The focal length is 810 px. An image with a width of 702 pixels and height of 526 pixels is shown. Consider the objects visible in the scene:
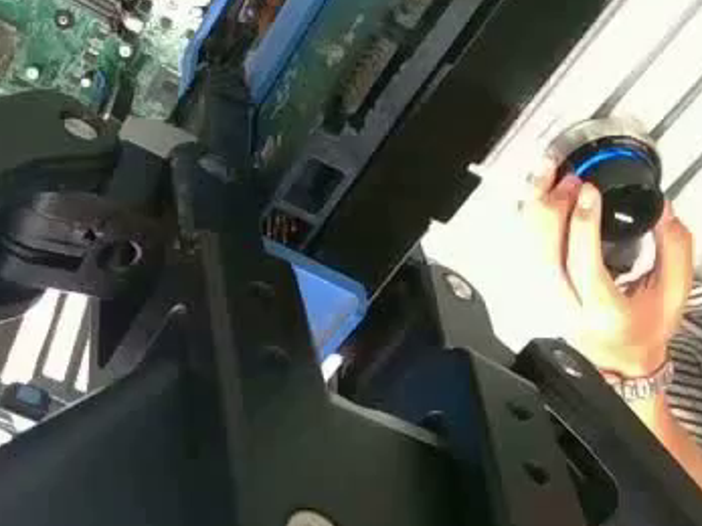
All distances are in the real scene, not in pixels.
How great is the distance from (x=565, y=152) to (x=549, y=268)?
74 mm

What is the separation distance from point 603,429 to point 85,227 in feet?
0.241

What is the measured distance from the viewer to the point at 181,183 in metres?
0.105

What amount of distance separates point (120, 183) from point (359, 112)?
35 mm

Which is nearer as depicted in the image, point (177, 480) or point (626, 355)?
point (177, 480)

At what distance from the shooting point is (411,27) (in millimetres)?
107

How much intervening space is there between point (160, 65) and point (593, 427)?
392mm

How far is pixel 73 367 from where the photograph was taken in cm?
47.9

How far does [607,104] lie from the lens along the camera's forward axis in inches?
20.37

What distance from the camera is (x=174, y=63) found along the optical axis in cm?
45.2

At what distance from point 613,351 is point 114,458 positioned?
52.2cm

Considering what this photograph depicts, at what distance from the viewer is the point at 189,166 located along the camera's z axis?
0.108 meters

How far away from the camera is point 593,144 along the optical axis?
51.1 centimetres

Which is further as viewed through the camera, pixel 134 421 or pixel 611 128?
pixel 611 128

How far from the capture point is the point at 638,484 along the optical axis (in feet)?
0.348

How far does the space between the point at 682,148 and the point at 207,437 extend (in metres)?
0.528

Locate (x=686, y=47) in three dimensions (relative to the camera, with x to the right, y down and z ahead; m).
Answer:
(0.199, -0.130, 0.500)

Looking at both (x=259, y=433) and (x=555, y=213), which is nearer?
(x=259, y=433)

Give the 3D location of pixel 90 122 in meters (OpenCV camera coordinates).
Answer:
(-0.036, -0.019, 0.106)

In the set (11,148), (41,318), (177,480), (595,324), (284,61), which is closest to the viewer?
(177,480)

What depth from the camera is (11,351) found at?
1.512 ft

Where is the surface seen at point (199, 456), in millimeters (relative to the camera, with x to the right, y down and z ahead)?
(-13, 17, 71)

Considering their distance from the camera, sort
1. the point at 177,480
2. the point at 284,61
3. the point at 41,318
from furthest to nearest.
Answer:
the point at 41,318, the point at 284,61, the point at 177,480
